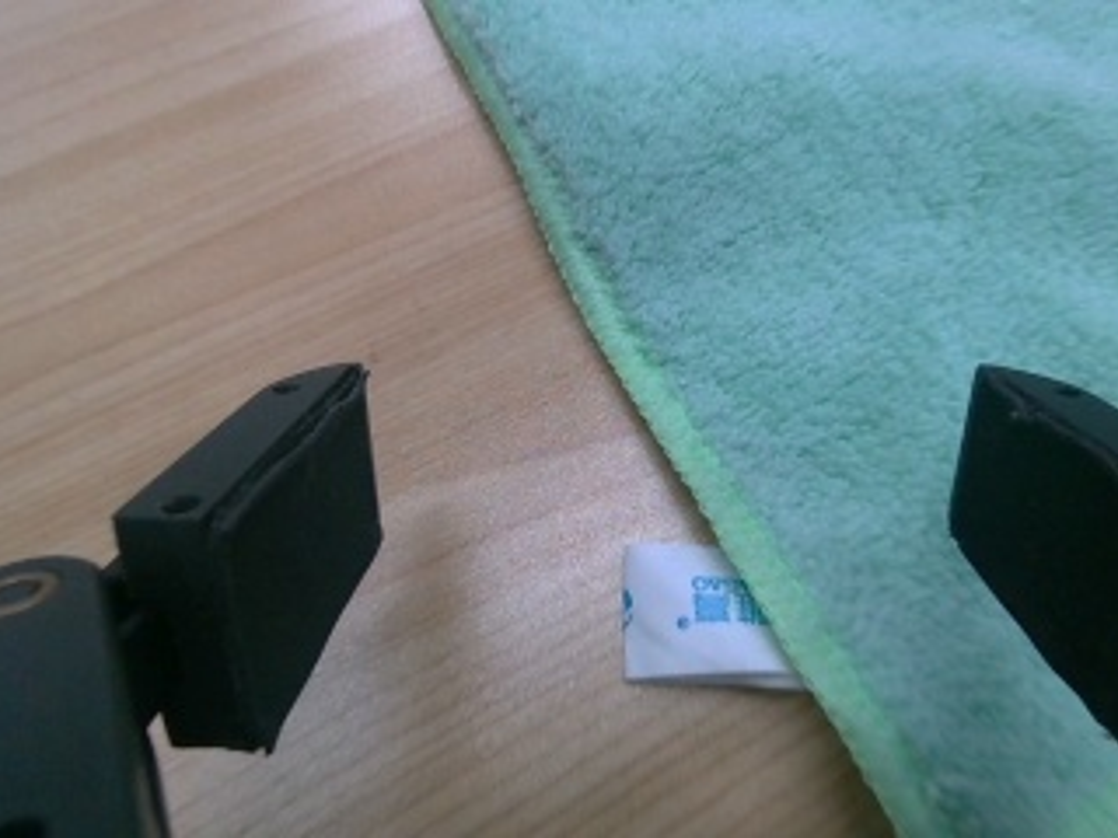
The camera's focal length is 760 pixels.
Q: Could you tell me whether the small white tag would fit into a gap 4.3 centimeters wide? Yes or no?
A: yes
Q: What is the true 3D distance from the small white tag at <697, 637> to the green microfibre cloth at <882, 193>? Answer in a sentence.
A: Between the small white tag at <697, 637> and the green microfibre cloth at <882, 193>, the distance is 8.9 centimeters.
